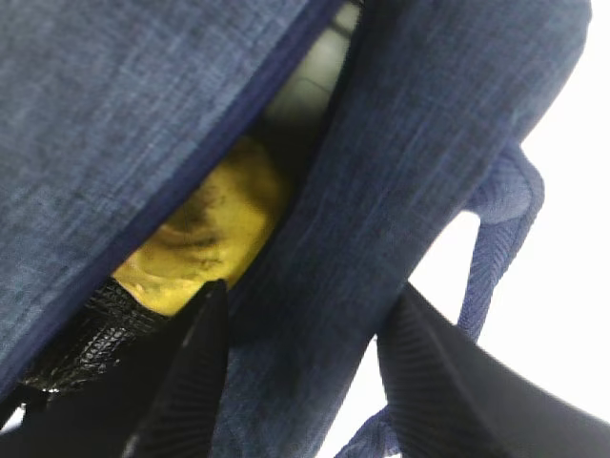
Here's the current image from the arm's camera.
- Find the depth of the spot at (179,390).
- 0.078 meters
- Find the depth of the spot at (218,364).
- 0.107 meters
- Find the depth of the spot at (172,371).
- 0.077 meters
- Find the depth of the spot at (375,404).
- 0.245 meters
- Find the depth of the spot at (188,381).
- 0.084 meters
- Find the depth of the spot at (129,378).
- 0.076 meters
